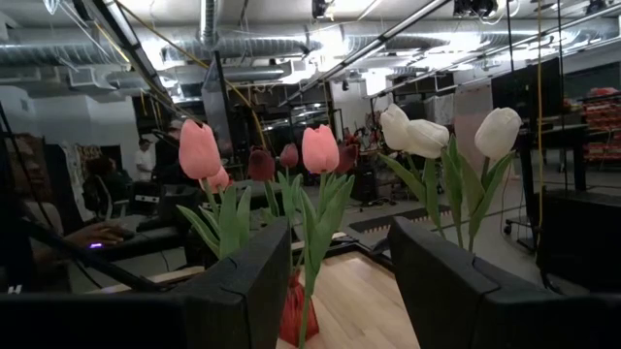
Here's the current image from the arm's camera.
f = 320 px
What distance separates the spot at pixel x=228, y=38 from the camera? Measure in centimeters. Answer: 405.2 cm
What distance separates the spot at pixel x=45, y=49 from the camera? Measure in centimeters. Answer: 361.0 cm
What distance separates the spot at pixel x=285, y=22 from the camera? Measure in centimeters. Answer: 426.0 cm
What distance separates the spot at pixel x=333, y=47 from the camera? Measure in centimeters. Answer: 462.6 cm
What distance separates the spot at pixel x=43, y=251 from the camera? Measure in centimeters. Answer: 61.0 cm
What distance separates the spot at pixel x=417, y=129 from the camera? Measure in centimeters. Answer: 30.1 cm
